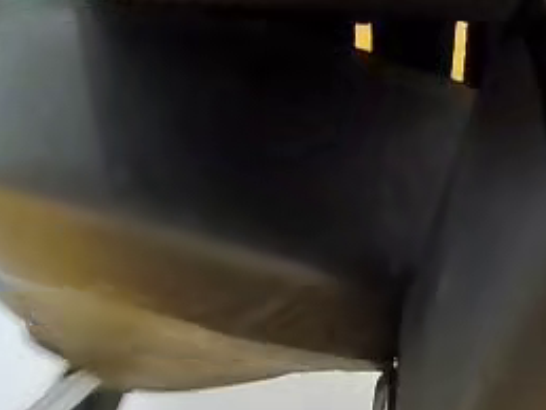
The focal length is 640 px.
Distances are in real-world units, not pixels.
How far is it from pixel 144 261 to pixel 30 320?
0.037 metres

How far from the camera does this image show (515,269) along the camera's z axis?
0.060 metres

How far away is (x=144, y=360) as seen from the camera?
0.384ft

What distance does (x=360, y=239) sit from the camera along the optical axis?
8.3cm

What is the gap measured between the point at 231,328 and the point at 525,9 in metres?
0.060

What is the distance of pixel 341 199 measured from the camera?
0.275 ft

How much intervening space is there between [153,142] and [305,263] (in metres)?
0.025

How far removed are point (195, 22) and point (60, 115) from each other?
21 millimetres

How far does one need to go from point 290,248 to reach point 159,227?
0.017 m

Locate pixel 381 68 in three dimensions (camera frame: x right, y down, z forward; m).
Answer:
(0.015, -0.019, 0.086)

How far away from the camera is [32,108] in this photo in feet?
0.281

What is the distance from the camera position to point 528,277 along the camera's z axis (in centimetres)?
5.8

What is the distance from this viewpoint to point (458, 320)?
0.068 metres

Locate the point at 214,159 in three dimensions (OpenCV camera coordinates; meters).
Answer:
(-0.007, -0.006, 0.085)

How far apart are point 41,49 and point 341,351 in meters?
0.058

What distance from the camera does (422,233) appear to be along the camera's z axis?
0.265 feet

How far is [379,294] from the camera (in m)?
0.084

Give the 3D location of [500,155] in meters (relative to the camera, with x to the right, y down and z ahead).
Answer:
(0.023, -0.005, 0.062)
